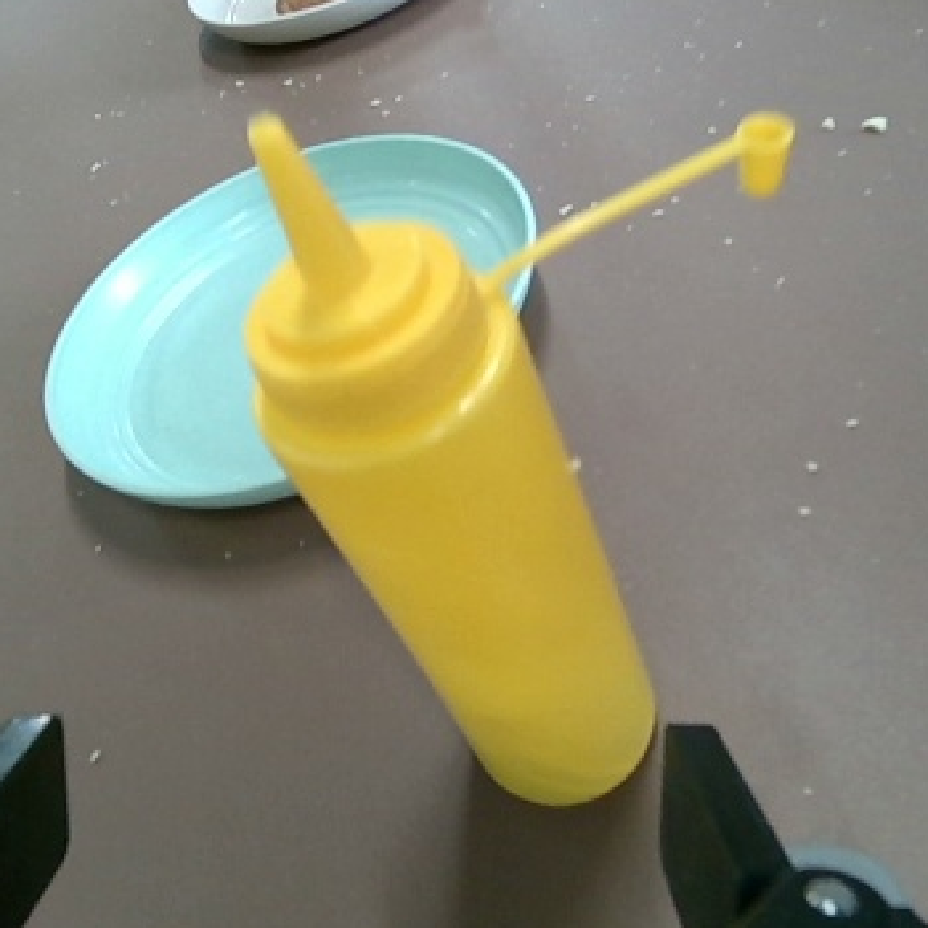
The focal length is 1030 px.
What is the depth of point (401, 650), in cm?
29.4
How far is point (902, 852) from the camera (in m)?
0.220
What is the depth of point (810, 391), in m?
0.316
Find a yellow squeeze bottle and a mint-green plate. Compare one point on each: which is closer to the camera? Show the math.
Yellow squeeze bottle: pixel (401, 406), depth ~ 15.5 cm
Mint-green plate: pixel (149, 375), depth ~ 41.5 cm
Compare the depths: 15.5 < 41.5
Answer: yellow squeeze bottle
